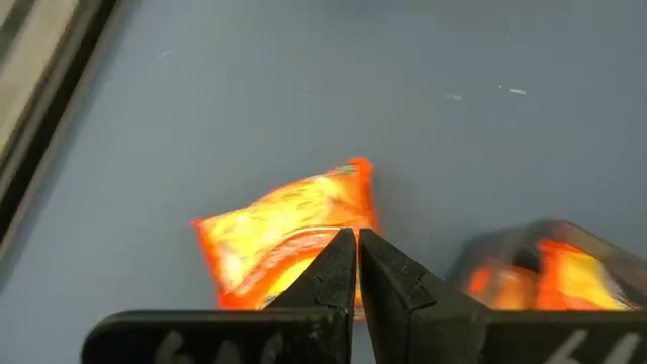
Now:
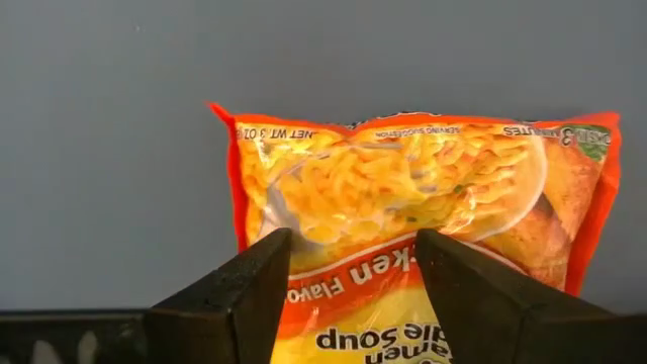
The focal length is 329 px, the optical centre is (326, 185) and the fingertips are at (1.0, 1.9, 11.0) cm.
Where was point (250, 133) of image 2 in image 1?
[210, 224]
